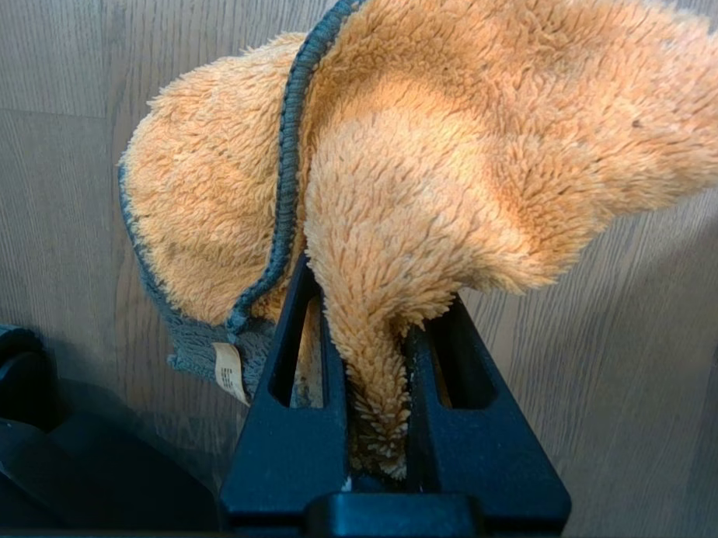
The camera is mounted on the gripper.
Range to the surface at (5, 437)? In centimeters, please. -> Close to 33.0 cm.
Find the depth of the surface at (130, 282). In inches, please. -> Estimated at 18.8 in.
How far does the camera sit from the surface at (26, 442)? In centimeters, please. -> Maybe 33.6 cm.
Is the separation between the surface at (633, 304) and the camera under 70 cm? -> yes
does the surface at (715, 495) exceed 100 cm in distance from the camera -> no
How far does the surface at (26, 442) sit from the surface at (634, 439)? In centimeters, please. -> ~55.8 cm
